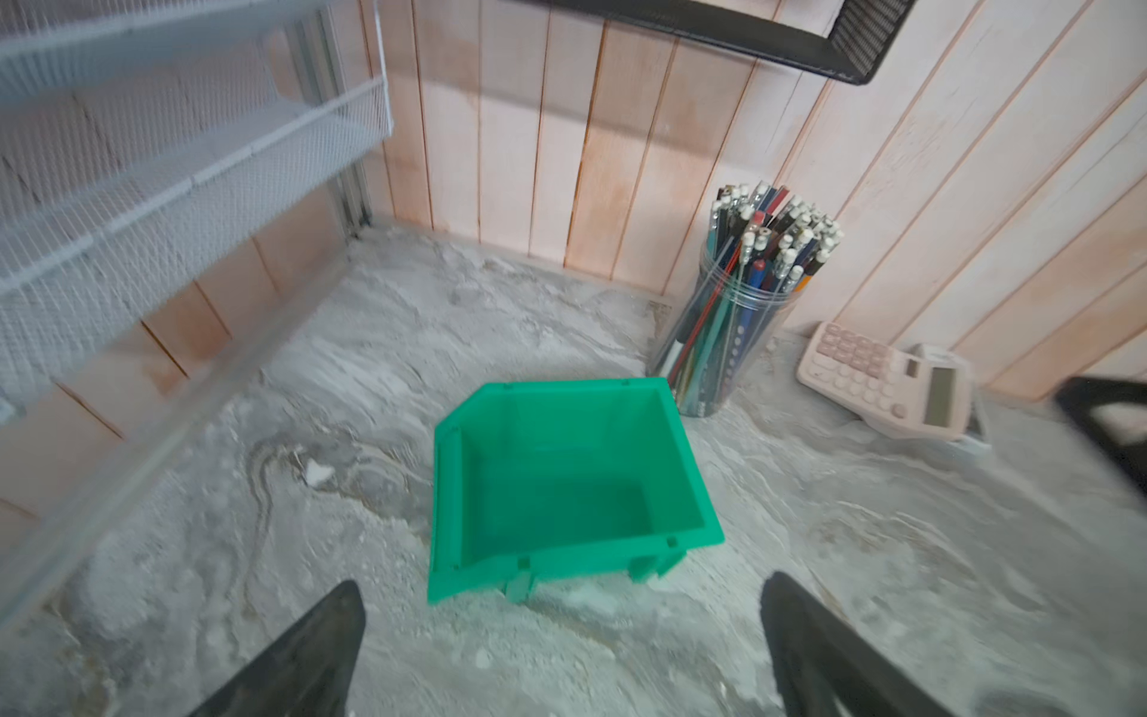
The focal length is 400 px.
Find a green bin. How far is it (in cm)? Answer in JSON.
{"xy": [567, 476], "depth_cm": 34.1}
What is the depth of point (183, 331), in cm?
35.9
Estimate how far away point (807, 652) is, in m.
0.078
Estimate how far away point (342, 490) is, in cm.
31.5
